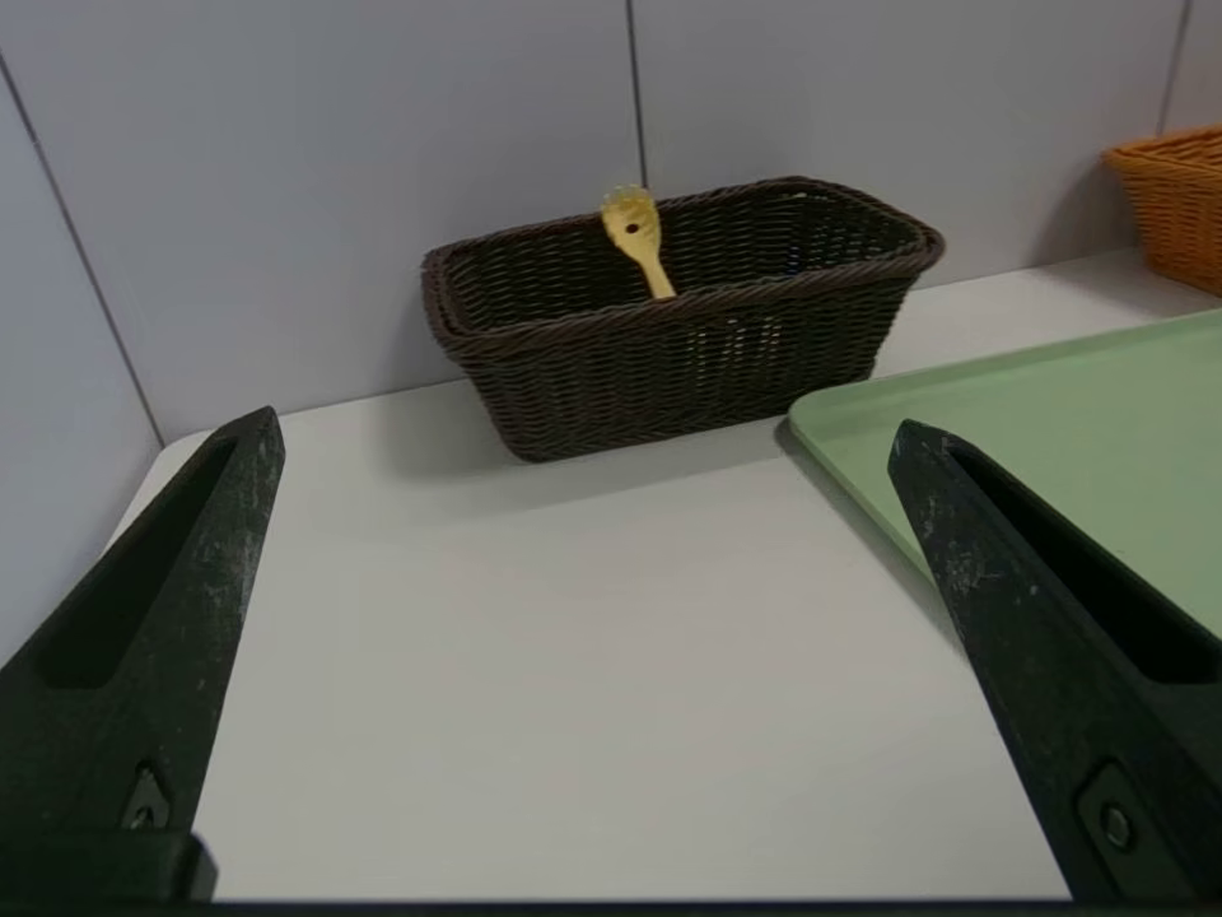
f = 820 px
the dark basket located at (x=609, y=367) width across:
258 mm
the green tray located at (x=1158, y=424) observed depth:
429 mm
